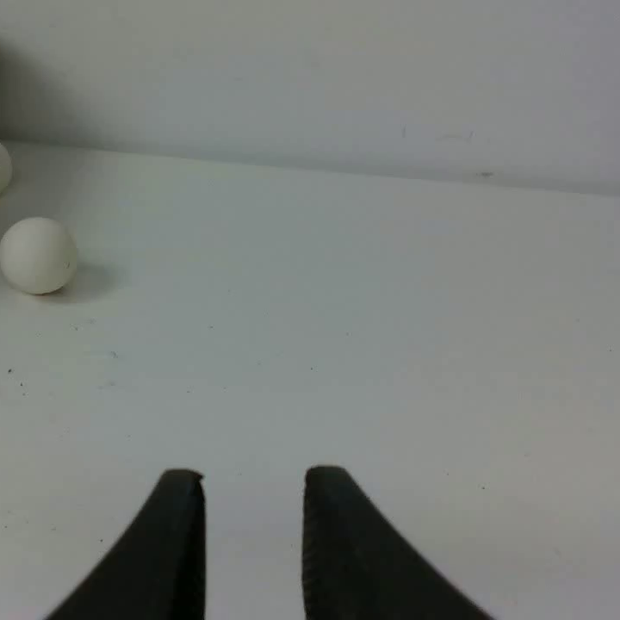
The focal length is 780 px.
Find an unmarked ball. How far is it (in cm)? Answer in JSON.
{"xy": [36, 244], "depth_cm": 40.6}
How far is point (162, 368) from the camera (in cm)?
38.5
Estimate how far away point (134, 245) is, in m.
0.476
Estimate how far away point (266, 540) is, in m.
0.305
